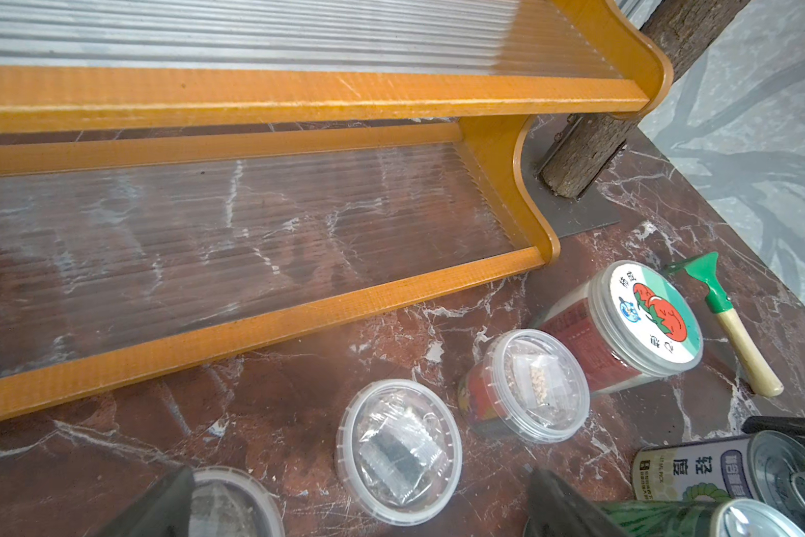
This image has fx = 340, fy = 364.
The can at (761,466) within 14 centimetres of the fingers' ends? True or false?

false

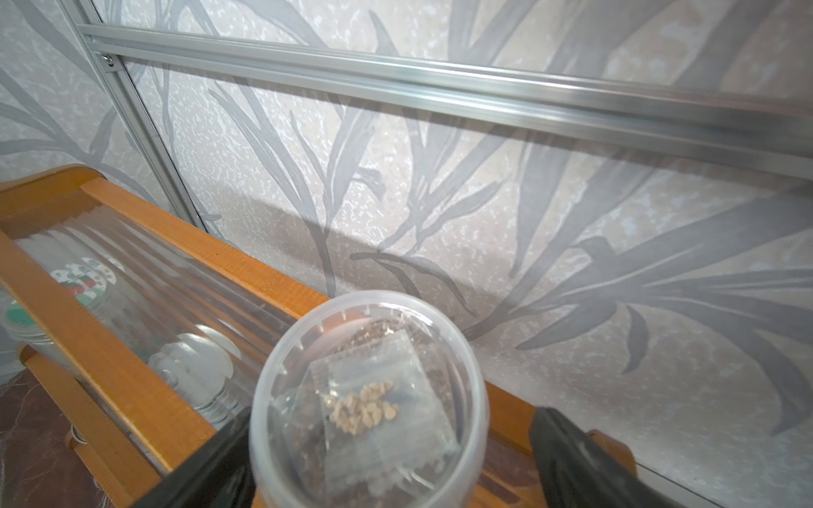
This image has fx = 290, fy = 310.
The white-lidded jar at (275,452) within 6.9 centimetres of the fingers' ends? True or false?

true

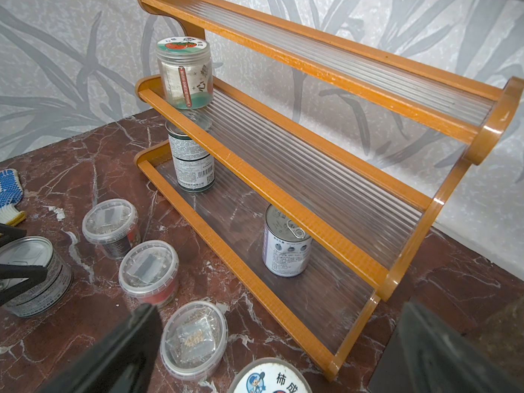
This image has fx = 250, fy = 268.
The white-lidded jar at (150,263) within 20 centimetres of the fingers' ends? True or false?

false

